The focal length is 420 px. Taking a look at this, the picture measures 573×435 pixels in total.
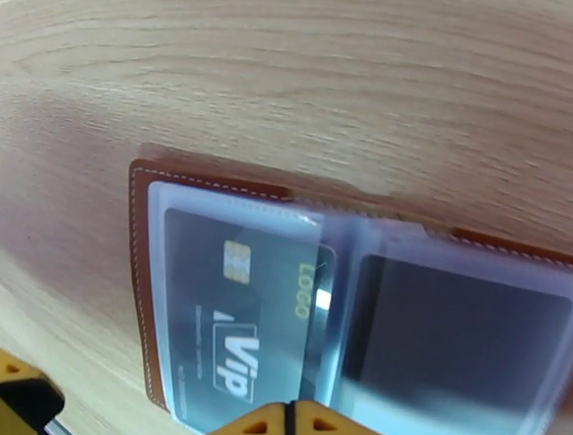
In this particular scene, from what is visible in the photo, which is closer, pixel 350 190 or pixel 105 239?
pixel 350 190

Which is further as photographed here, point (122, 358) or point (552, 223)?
point (122, 358)

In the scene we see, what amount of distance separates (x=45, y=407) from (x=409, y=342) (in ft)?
0.395

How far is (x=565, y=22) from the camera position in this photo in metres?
0.071

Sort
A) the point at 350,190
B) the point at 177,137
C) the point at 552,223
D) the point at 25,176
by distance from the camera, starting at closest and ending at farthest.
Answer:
the point at 552,223
the point at 350,190
the point at 177,137
the point at 25,176

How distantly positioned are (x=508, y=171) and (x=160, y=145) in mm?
104

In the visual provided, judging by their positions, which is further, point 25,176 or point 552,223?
point 25,176

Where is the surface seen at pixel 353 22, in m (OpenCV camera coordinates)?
(0.017, -0.049, 0.094)

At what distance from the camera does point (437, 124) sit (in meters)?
0.092

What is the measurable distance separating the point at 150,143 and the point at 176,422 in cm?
12.0

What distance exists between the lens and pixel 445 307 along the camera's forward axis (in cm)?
9.2

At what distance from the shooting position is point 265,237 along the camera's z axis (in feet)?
0.357

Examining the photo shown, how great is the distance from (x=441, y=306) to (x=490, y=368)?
0.073ft

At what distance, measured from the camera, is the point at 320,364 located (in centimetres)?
11.0

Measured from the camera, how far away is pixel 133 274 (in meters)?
0.151

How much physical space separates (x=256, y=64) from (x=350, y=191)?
0.043m

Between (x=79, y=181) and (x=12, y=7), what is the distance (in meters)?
0.117

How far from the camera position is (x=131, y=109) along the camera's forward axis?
133mm

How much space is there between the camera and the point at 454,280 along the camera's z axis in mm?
90

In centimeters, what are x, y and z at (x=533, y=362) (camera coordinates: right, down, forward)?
(6.2, 3.6, 8.5)

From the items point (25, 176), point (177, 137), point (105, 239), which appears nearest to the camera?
point (177, 137)

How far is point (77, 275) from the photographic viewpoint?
17.1 centimetres

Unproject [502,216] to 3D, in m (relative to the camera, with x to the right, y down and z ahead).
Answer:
(0.052, 0.000, 0.089)
